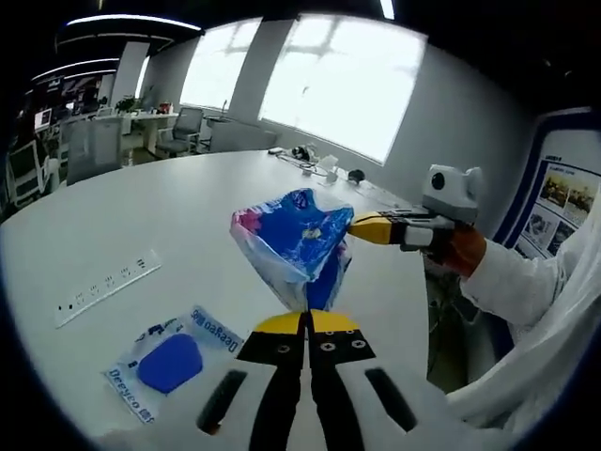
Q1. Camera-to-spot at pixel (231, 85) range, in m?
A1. 2.40m.

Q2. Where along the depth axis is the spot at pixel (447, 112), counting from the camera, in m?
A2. 1.41m.

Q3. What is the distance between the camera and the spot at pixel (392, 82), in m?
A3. 1.59m.

